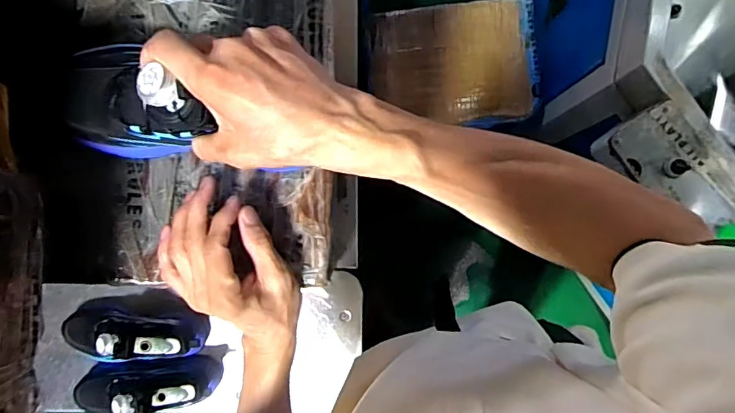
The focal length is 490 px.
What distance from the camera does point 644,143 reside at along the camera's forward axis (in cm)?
76.5

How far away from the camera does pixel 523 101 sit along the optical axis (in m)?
1.10

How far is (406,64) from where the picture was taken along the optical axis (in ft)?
3.62

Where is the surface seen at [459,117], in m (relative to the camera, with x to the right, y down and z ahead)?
(0.200, -0.195, 1.096)

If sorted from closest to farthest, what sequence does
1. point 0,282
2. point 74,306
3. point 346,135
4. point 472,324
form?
point 346,135 → point 0,282 → point 472,324 → point 74,306

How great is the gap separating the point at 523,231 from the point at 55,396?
846mm

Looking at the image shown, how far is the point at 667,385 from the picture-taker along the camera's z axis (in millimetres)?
259

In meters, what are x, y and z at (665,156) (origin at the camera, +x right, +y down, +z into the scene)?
(0.440, -0.074, 0.759)

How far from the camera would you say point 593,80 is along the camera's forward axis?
0.95 m

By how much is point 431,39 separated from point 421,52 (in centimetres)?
3.7

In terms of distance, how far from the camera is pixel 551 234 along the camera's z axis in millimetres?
322

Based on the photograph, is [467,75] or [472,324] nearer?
[472,324]

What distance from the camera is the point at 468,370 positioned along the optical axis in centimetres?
40.6

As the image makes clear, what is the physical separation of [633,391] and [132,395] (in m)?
0.66

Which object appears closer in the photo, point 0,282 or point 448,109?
point 0,282

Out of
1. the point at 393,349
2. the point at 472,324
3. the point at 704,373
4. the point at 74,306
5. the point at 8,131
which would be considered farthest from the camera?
the point at 74,306

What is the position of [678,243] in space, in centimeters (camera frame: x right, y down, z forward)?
(19.0, 2.3, 31.4)

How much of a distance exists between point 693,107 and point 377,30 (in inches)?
25.03

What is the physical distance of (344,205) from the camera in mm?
841

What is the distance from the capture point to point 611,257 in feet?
1.04

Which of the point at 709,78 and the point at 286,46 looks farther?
the point at 709,78

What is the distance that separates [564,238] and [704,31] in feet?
2.48

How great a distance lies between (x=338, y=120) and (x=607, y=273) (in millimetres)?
196
